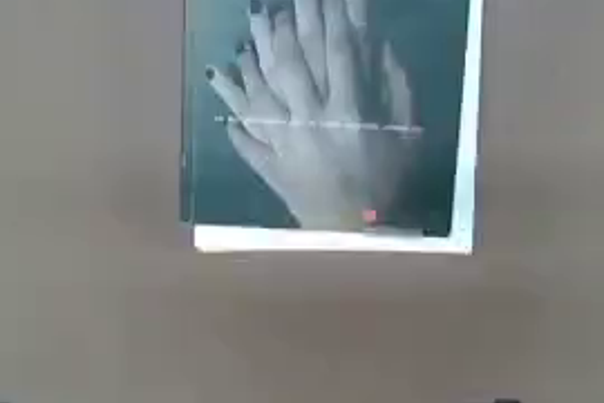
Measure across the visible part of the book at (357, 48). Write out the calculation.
Actual span ≈ 17.2 cm
Edge pixels: (184, 47), (480, 50)
Span in pixels = sqrt((480 - 184)^2 + (50 - 47)^2) = 296 px
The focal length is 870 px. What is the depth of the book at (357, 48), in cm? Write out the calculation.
Depth = focal length * actual span / span in pixels = 870 * 17.2 / 296 = 50.6 cm
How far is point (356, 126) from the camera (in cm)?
50.4
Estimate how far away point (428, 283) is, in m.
0.581
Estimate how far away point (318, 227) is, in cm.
51.9
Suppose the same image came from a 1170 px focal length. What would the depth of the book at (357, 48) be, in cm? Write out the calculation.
Depth = focal length * actual span / span in pixels = 1170 * 17.2 / 296 = 68.0 cm
